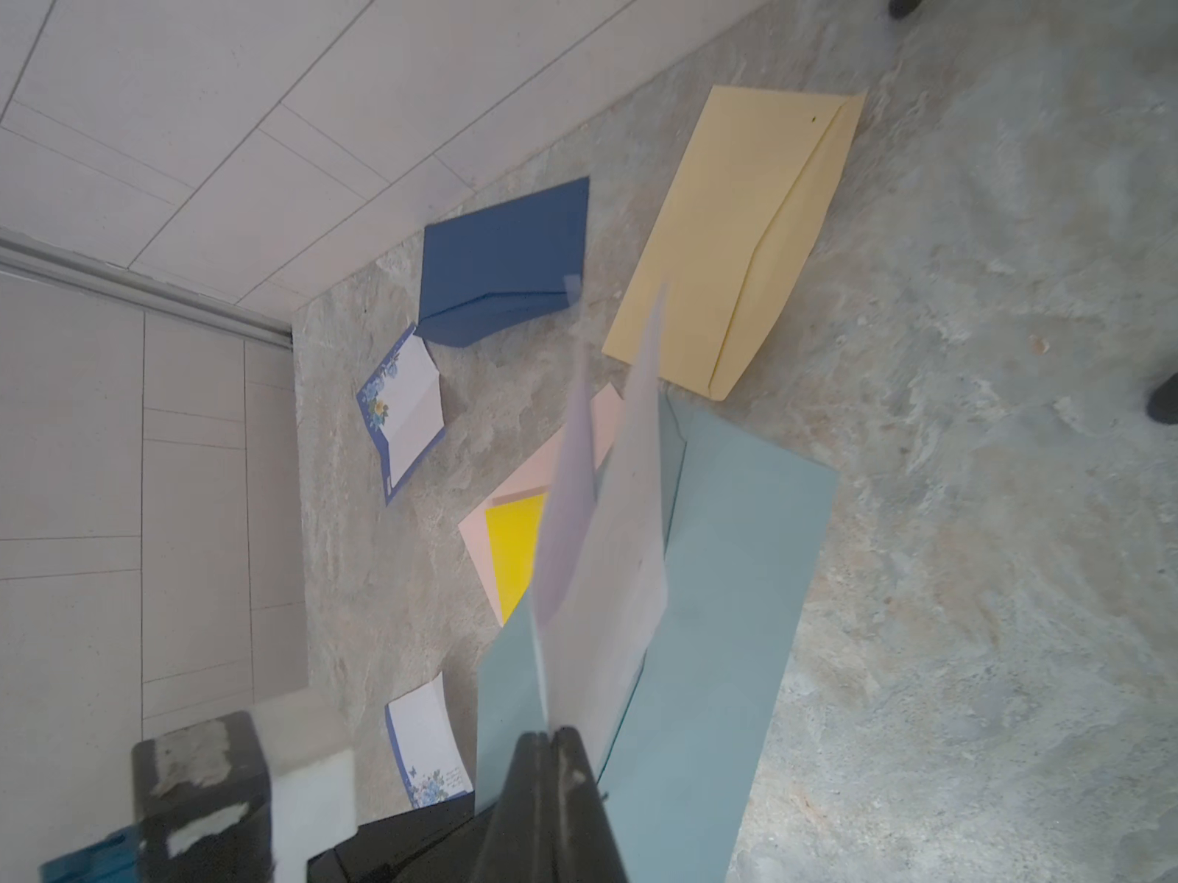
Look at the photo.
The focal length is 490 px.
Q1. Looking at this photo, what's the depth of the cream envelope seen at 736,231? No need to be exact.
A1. 40 cm.

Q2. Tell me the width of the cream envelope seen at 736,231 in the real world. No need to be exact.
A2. 13 cm.

